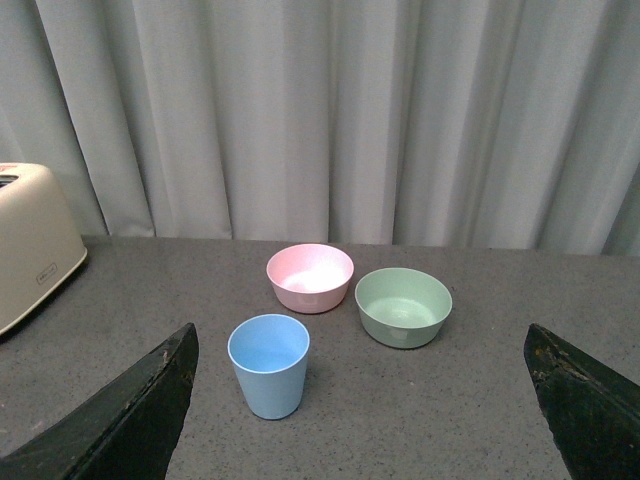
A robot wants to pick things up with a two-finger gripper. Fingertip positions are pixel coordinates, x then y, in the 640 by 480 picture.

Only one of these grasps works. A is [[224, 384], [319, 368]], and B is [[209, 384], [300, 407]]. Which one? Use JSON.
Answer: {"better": "A", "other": "slips"}

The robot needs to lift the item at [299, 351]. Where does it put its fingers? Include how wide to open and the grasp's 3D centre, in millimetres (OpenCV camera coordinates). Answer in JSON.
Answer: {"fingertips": [[224, 368], [316, 357]], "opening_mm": 90, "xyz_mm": [-48, 115, 388]}

